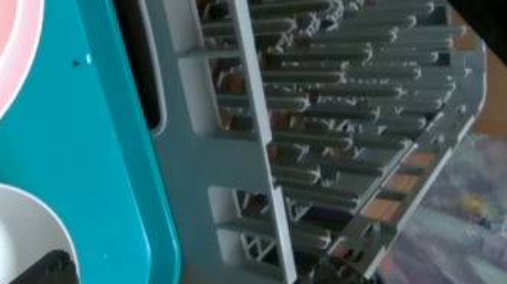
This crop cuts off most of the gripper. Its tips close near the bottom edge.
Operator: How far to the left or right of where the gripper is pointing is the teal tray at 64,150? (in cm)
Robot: 7.8 cm left.
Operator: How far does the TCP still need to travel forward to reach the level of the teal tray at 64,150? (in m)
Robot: 0.181 m.
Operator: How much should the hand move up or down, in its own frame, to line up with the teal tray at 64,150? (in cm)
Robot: 8.4 cm down.
